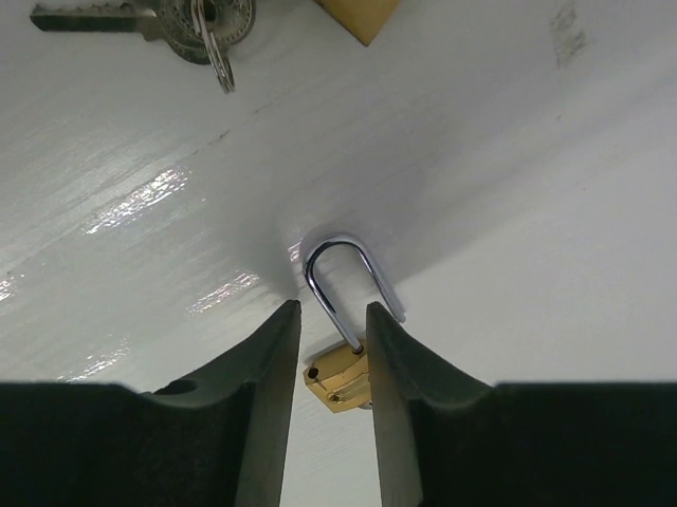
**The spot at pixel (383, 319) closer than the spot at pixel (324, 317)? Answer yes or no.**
Yes

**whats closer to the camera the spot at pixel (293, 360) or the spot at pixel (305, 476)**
The spot at pixel (293, 360)

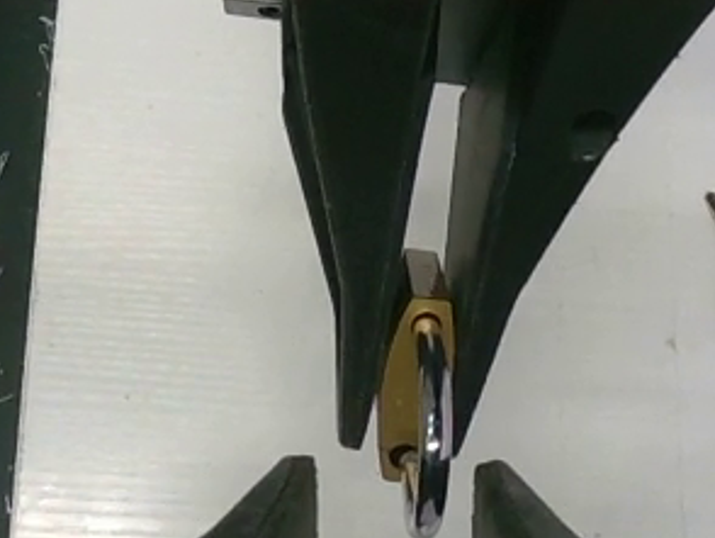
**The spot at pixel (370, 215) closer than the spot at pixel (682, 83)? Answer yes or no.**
Yes

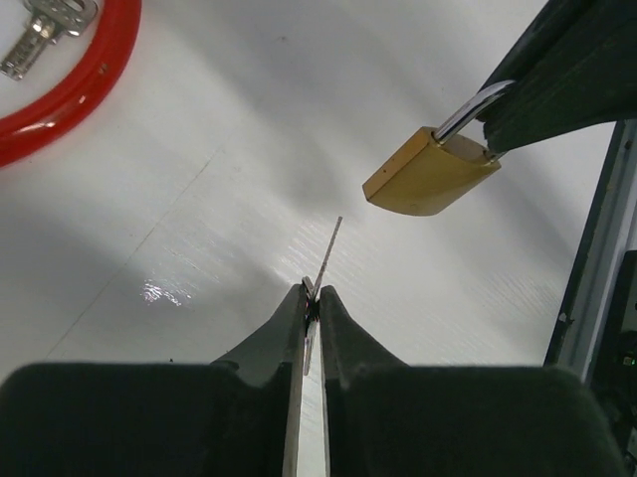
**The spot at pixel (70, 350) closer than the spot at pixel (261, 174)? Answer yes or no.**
Yes

